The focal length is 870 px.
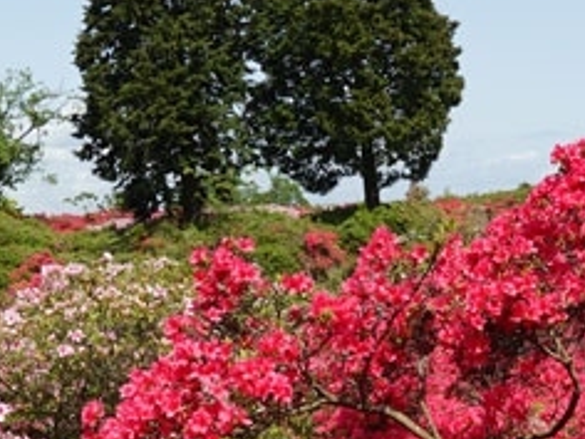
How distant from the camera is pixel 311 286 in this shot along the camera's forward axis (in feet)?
15.4

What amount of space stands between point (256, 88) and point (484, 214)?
1059 cm

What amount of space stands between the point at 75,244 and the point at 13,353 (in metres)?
15.1

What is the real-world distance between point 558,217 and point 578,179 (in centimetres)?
25

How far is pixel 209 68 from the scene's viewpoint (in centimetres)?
2659

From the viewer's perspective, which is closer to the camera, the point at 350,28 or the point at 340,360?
the point at 340,360

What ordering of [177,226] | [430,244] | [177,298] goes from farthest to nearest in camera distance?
[177,226] → [177,298] → [430,244]

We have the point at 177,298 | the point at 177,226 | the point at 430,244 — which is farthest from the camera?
the point at 177,226

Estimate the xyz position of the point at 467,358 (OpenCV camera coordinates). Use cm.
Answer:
(93, 74, 458)

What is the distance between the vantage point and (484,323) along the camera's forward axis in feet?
14.6

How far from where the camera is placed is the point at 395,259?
447 cm

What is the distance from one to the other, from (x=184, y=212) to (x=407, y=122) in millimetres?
7599

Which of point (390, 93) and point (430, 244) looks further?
point (390, 93)

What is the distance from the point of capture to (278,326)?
177 inches

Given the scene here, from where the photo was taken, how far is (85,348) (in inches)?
324

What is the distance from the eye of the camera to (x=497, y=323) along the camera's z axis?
15.0 feet

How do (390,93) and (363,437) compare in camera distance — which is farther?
(390,93)

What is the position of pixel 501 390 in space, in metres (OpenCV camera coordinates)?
(1.15, 0.94, 4.68)

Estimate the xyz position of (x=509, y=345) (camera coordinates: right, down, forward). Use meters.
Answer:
(1.20, 0.70, 4.74)

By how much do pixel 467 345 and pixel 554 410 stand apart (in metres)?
3.87

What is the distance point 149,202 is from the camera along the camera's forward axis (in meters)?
27.0

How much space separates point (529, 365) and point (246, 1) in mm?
25539

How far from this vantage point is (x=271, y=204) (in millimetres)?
33155
